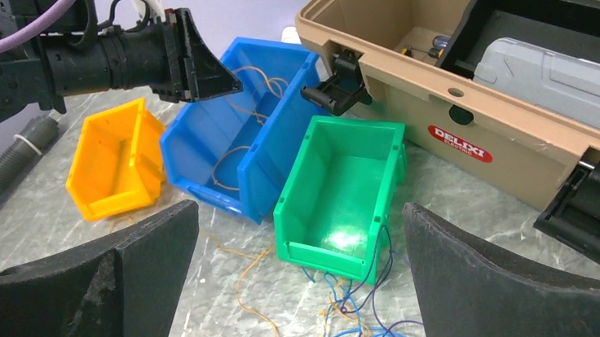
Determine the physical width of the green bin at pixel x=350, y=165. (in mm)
about 122 millimeters

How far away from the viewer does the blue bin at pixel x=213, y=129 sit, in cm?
about 54.1 centimeters

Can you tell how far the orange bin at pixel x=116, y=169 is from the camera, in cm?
about 62.9 centimeters

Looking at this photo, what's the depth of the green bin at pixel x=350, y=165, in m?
about 0.497 meters

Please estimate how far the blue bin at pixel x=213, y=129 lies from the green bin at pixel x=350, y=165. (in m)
about 0.216 meters

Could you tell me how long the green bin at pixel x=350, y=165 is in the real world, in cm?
about 18.4 centimeters

